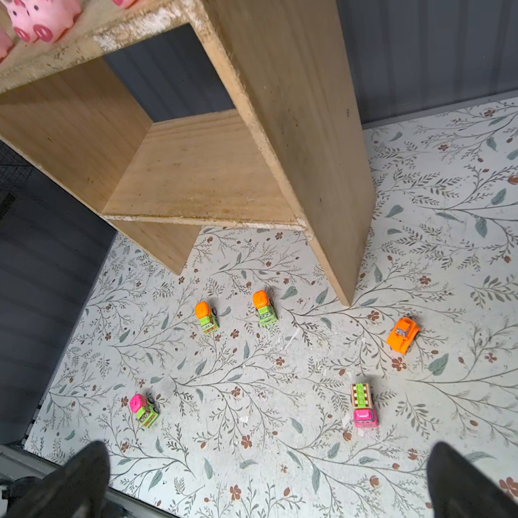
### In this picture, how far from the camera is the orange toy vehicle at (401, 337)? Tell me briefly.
About 43.8 centimeters from the camera.

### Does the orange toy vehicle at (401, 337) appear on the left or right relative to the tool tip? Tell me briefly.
Right for the orange toy vehicle at (401, 337).

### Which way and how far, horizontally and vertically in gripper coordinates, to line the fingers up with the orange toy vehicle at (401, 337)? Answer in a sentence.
Move 18.5 centimeters to the right and 18.1 centimeters down.

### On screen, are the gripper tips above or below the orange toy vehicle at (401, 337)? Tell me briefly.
The gripper tips appear below the orange toy vehicle at (401, 337) in the frame.

